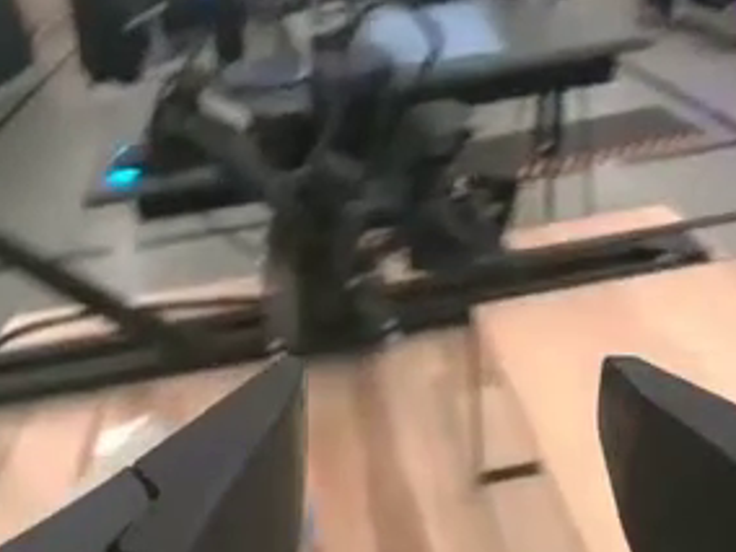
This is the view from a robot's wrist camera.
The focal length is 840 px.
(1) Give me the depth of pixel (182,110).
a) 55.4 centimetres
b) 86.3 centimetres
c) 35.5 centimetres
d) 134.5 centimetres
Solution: b
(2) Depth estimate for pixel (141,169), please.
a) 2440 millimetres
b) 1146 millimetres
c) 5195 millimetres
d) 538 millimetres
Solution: b
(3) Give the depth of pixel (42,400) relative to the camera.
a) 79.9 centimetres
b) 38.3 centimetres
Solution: a
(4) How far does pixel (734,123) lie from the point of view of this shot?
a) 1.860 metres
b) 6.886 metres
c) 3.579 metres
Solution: c
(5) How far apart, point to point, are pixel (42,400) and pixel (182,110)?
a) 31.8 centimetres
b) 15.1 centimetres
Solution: a
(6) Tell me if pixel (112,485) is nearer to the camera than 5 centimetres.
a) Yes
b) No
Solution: b
